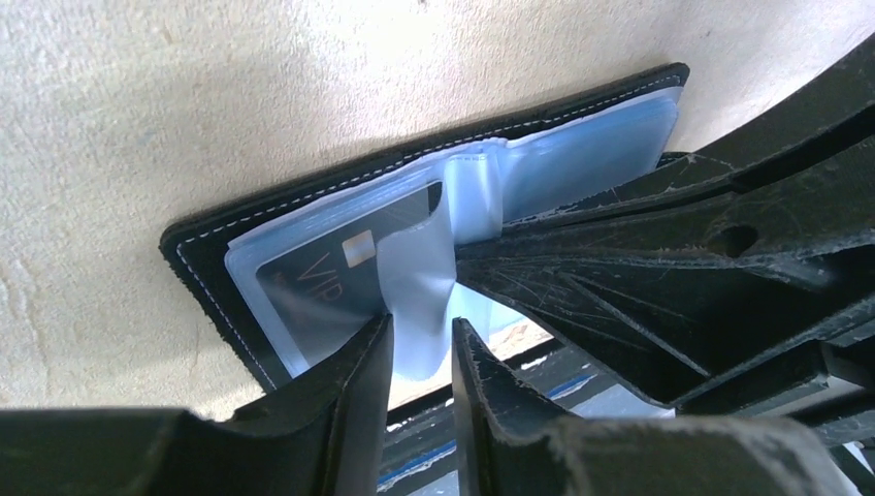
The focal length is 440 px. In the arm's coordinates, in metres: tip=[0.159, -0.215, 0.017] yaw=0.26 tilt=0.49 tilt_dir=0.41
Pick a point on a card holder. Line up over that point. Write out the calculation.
Card holder: at (195, 240)
Where the gripper would land: (414, 315)
Offset right in the picture ≈ -0.051 m
Offset up in the picture ≈ 0.055 m
Picture right, in the arm's axes = (cos(yaw), sin(yaw)) = (cos(0.26), sin(0.26)) = (0.966, 0.257)
Picture up, in the arm's axes = (-sin(yaw), cos(yaw)) = (-0.257, 0.966)
Move = offset right * picture right + offset up * picture up = -0.051 * (0.966, 0.257) + 0.055 * (-0.257, 0.966) = (-0.063, 0.040) m
New position = tip + move = (0.159, -0.215) + (-0.063, 0.040) = (0.096, -0.175) m
Distance to move = sqrt((-0.063)^2 + 0.040^2) = 0.075 m
Lined up before the move (within 0.02 m)? 0.075 >= 0.02, so no
